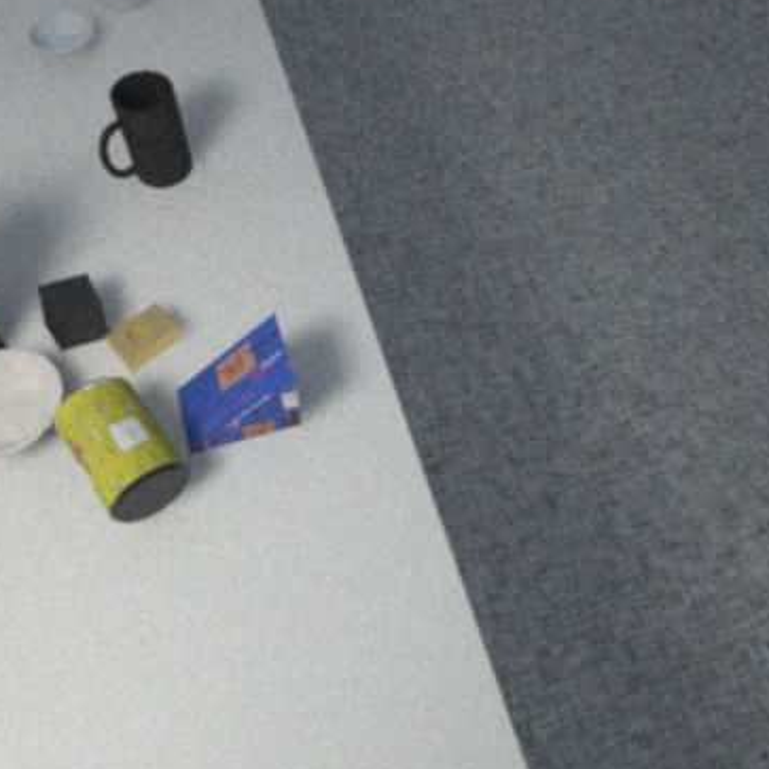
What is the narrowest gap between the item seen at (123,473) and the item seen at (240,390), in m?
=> Approximately 0.022 m
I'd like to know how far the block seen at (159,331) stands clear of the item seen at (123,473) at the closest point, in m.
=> Approximately 0.034 m
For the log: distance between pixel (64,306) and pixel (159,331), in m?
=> Approximately 0.091 m
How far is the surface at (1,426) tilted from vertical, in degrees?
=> Approximately 90 degrees
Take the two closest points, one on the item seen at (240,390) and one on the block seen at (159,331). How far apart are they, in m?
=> Approximately 0.044 m
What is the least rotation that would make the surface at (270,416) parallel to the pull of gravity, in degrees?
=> Approximately 0 degrees
